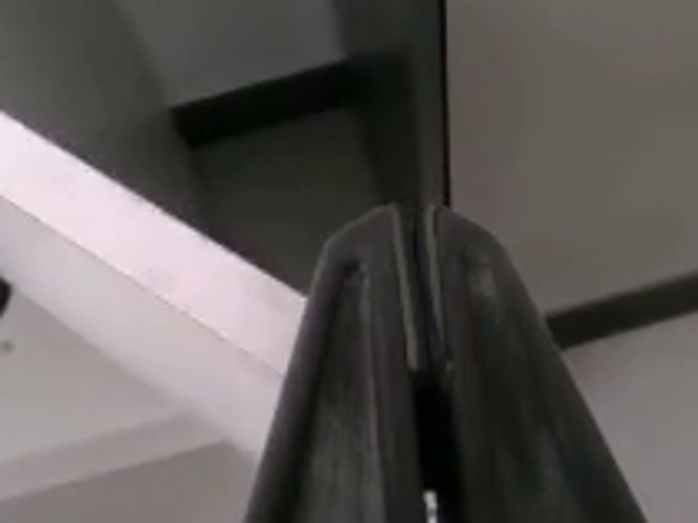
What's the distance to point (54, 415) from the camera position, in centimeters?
80.3 cm.

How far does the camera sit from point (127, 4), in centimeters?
82.0 cm.

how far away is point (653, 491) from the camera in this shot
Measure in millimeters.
889 mm.

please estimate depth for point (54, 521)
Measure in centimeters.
89.8 cm.

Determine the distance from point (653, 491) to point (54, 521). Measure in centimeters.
49.9 cm.

